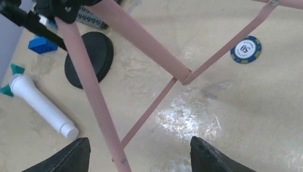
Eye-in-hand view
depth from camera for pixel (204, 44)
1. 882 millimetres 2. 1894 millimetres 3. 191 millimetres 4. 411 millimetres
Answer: 4
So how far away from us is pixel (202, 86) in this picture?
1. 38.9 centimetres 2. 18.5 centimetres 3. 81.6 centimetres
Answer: 1
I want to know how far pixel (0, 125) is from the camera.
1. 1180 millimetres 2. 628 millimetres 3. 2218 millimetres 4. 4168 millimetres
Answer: 2
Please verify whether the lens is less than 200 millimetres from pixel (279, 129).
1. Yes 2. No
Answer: 2
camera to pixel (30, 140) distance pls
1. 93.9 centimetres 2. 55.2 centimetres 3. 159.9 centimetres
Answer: 2
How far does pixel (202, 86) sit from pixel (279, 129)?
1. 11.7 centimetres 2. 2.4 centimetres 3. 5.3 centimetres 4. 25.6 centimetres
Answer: 1
